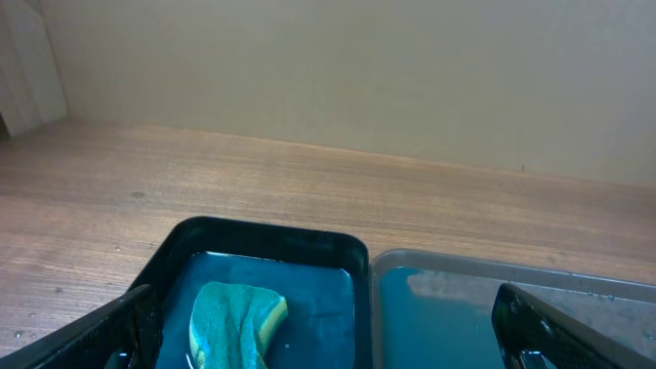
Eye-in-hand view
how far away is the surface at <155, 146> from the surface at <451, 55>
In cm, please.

50.0 cm

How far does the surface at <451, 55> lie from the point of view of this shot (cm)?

52.3 cm

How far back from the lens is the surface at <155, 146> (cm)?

54.6 cm

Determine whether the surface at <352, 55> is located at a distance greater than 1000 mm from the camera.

no

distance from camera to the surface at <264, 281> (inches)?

12.6 in

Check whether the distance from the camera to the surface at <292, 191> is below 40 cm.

no

